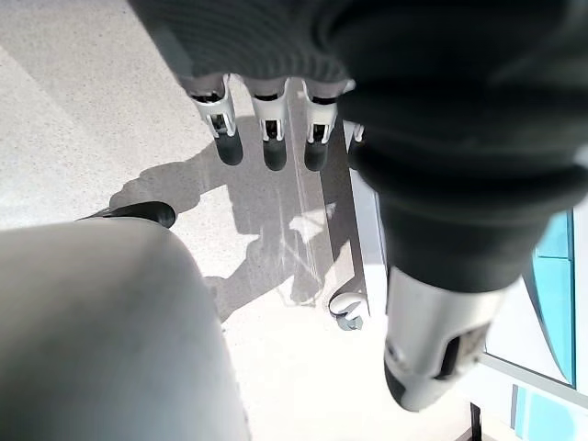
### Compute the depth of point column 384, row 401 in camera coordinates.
Its depth is about 102 centimetres.

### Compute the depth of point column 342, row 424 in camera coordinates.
Its depth is about 95 centimetres.

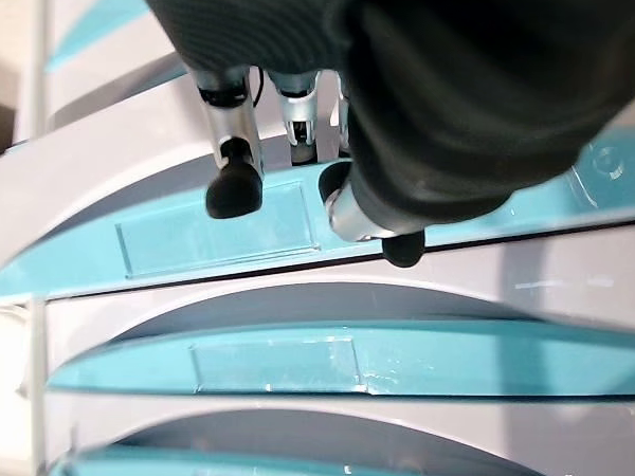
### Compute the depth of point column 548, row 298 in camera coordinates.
Its depth is about 13 centimetres.

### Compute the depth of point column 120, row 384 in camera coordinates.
Its depth is about 18 centimetres.

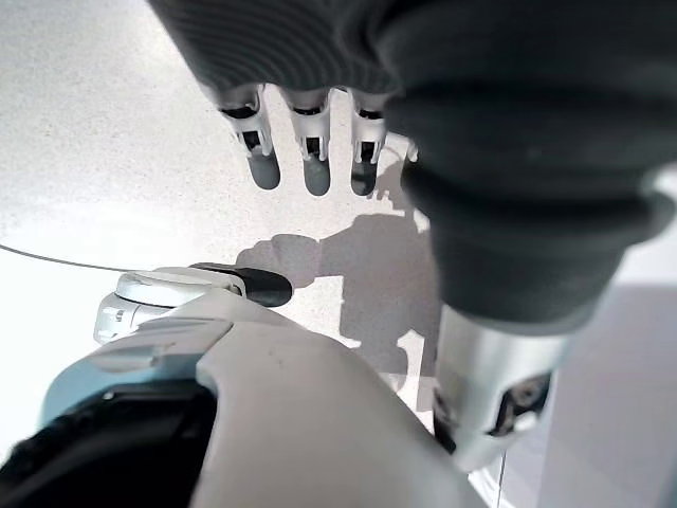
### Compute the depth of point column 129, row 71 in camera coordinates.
Its depth is about 61 centimetres.

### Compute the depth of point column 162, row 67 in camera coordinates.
Its depth is about 62 centimetres.

